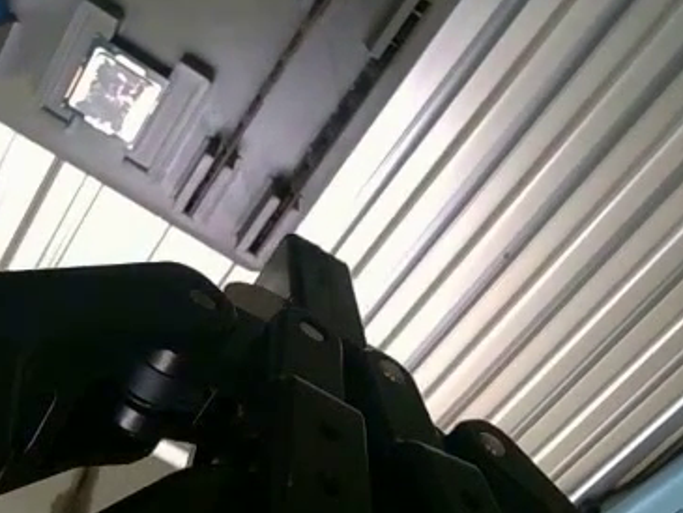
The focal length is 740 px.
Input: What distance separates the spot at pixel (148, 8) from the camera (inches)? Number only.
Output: 12.7
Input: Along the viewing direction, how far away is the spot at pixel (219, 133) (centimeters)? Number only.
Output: 34.6
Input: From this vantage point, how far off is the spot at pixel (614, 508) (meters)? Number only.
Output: 0.436
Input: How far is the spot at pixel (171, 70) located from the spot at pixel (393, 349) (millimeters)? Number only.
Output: 187
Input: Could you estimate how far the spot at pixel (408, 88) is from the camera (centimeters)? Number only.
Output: 35.2
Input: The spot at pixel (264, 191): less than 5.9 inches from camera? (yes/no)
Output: no
